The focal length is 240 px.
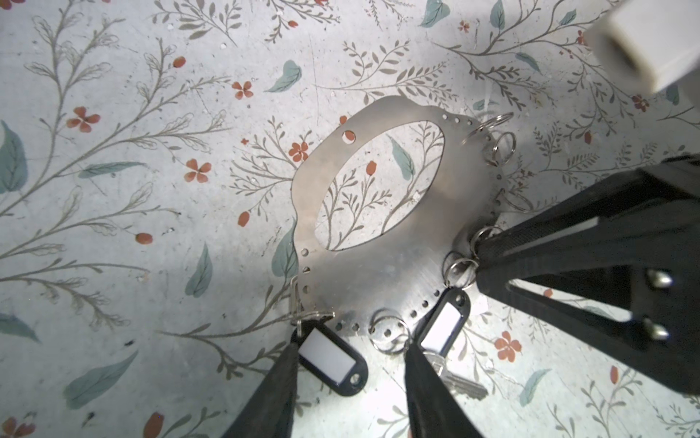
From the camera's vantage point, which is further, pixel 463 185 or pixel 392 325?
pixel 463 185

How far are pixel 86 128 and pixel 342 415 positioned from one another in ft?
0.656

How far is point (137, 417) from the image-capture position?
0.116 m

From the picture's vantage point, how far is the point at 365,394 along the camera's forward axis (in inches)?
5.43

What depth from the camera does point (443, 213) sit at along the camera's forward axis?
0.166 metres

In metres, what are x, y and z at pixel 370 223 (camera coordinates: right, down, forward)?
(0.013, 0.003, 0.155)

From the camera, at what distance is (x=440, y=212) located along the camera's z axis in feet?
0.543

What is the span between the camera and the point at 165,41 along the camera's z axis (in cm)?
14.7

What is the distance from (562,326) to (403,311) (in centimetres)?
7.7

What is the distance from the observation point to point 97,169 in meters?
0.129

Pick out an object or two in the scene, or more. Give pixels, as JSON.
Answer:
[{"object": "keyring", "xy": [378, 276]}]

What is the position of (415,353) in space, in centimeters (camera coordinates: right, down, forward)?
(2.3, 4.4, 8.7)

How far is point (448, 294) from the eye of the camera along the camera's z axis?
156 millimetres

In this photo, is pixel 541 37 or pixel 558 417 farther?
pixel 541 37

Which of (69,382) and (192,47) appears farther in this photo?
(192,47)

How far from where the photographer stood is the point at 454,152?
0.175 meters

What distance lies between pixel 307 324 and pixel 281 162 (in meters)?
0.090

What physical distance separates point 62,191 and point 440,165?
8.48 inches
